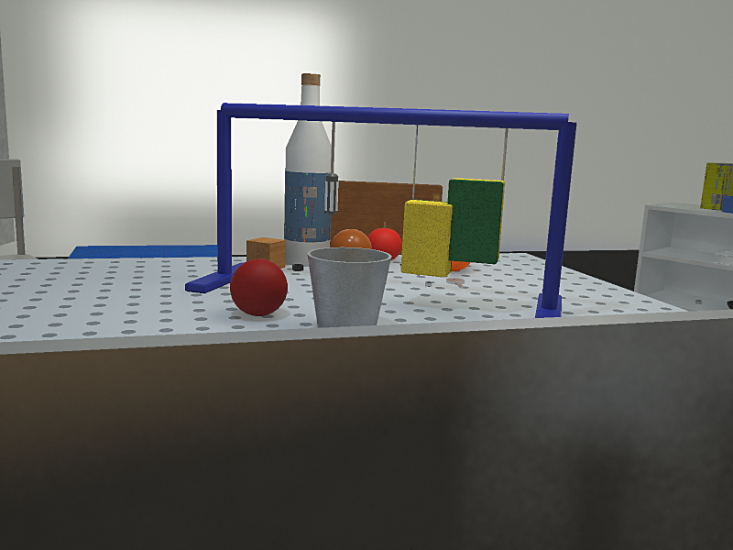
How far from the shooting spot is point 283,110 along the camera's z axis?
86.2 cm

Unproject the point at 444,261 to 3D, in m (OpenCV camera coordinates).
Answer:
(0.096, -0.016, 0.814)

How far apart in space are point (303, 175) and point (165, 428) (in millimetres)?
723

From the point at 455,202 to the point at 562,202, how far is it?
0.12 m

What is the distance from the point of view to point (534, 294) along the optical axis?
942mm

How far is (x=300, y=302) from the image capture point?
84.7cm

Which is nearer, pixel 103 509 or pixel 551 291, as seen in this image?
pixel 103 509

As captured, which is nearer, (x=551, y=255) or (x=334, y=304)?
(x=334, y=304)

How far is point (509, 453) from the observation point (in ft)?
1.39

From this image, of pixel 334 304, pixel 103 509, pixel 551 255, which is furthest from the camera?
pixel 551 255

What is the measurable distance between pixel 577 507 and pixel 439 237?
419 millimetres

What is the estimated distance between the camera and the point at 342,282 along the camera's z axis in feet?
2.25

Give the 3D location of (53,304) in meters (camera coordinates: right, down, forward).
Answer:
(-0.372, 0.035, 0.787)

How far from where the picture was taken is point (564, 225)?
794 millimetres

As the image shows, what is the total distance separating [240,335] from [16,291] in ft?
1.98

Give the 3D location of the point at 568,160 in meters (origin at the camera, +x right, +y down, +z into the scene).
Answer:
(0.237, -0.134, 0.776)

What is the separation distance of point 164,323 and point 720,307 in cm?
203.3

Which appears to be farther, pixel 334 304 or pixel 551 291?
pixel 551 291

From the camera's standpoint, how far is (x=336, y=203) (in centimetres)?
87.5

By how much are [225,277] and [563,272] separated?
0.56 meters

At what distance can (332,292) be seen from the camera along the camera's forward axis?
0.69 metres

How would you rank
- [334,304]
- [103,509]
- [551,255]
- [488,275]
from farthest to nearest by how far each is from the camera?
[488,275] → [551,255] → [334,304] → [103,509]

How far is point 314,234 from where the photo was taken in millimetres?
1059
